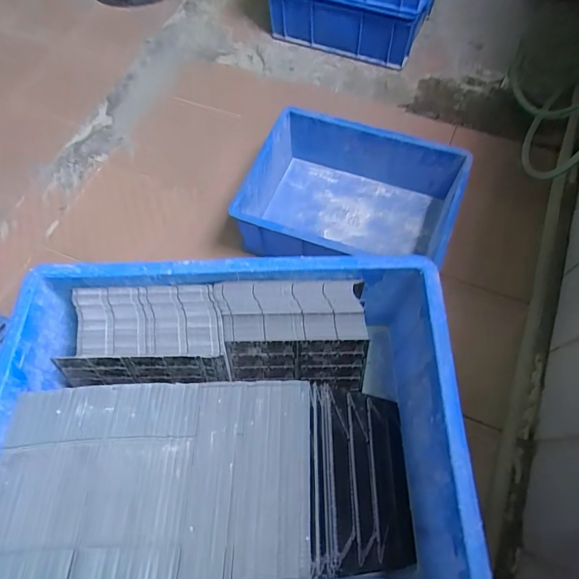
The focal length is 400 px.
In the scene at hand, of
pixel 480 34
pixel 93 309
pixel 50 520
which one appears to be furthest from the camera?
pixel 480 34

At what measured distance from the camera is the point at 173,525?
372 millimetres

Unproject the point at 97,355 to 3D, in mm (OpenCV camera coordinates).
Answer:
(-214, 74, 446)

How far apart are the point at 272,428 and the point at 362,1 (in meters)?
1.142

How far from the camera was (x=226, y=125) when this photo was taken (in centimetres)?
127.5

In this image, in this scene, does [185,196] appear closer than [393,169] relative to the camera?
No

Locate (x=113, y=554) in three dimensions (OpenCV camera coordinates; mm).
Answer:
(-159, 239, 362)

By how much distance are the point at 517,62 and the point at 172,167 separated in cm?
109.4

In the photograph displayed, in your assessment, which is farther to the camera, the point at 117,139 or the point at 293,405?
the point at 117,139

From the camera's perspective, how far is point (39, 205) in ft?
3.883

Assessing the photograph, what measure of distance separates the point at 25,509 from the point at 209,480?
176mm

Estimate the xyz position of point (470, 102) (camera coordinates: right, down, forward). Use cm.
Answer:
(50.5, -52.2, 111.6)

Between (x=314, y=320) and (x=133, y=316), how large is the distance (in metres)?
0.213

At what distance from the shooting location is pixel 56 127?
1.319 metres

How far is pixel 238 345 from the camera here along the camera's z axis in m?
0.467

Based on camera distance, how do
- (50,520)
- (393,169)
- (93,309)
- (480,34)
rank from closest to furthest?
(50,520) → (93,309) → (393,169) → (480,34)

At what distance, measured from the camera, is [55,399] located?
42.3cm

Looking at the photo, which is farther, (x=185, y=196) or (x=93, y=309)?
(x=185, y=196)

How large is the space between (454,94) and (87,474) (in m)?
1.228

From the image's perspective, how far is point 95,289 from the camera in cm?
47.6

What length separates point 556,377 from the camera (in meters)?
0.807

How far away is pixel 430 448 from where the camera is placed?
1.356 ft

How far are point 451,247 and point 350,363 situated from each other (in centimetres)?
58.5
